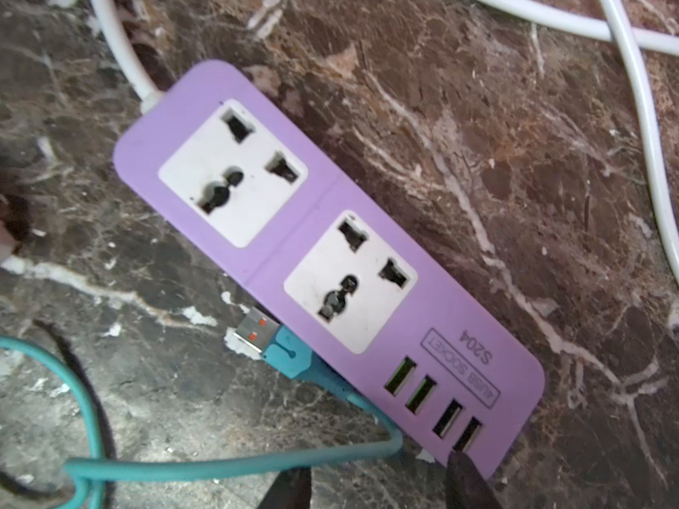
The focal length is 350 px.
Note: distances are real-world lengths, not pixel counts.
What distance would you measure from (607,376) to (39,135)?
10.18 inches

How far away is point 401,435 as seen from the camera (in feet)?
0.438

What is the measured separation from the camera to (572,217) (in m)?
0.160

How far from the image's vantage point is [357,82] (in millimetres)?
157

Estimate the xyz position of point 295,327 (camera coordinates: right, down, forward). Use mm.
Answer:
(-13, 22, 112)

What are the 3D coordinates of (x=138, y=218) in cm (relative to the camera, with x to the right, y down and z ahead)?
(-7.6, -1.2, 14.2)

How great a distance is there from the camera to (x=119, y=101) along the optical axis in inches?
5.77

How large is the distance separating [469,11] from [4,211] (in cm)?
20.8

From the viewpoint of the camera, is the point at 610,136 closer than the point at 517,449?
No

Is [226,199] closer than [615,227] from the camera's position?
Yes

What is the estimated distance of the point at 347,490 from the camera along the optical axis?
0.448 feet

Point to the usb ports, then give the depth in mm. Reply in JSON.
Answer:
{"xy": [421, 395], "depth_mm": 116}

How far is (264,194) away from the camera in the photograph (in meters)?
0.116

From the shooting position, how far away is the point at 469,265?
0.499 ft

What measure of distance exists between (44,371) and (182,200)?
0.081 meters

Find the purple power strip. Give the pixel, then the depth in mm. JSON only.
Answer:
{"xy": [323, 199], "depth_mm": 118}

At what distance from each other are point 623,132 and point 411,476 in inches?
7.47

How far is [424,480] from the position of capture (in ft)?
0.458
